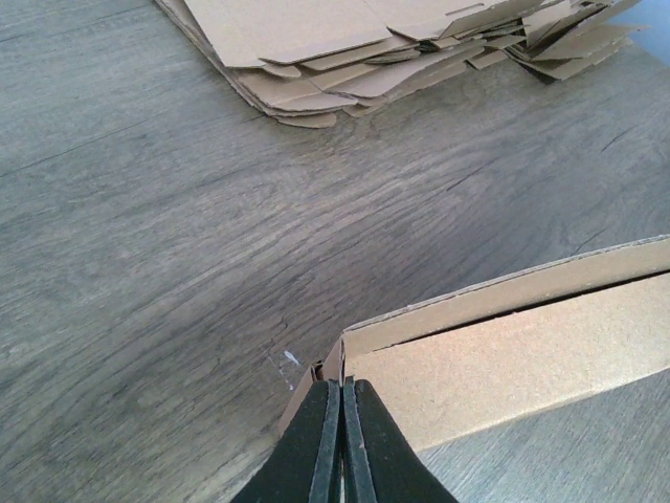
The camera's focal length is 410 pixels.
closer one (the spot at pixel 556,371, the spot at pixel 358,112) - The spot at pixel 556,371
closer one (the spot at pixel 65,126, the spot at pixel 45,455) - The spot at pixel 45,455
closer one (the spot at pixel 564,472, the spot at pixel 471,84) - The spot at pixel 564,472
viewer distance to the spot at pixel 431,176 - 14 inches
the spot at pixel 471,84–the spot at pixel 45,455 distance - 18 inches
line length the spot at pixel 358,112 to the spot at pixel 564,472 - 12 inches
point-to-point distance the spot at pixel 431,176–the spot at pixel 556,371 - 10 inches
